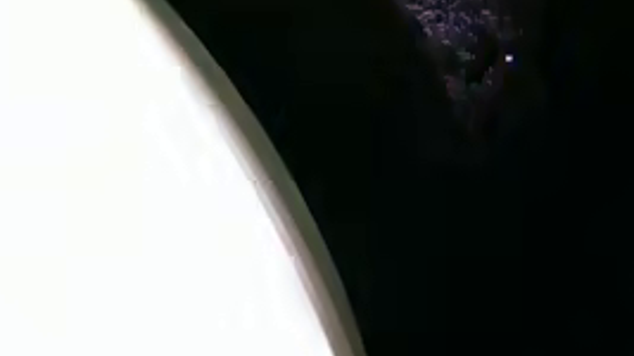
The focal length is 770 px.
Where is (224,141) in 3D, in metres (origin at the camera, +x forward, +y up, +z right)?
(0.097, 0.004, -0.011)

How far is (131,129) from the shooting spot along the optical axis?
0.101 m

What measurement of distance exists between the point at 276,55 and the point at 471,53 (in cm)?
2.3

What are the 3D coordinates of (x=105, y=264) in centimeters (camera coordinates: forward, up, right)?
(10.8, -1.2, -2.9)

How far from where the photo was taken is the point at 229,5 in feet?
0.302

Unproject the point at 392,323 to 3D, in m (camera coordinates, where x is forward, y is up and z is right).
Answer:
(0.095, -0.018, 0.010)

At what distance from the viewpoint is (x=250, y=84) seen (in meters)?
0.094

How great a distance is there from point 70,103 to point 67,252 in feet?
0.070

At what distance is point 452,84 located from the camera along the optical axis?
3.34 inches

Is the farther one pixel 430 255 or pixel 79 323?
pixel 79 323

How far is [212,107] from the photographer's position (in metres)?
0.096

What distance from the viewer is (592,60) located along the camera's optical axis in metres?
0.079

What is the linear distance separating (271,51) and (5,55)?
3.8cm

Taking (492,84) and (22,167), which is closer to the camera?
(492,84)

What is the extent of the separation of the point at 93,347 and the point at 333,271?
4.0 cm

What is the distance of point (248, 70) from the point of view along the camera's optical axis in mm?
93

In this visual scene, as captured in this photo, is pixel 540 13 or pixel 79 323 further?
pixel 79 323

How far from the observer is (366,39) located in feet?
0.286

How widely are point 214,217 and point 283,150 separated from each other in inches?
0.54

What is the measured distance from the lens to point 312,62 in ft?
0.296
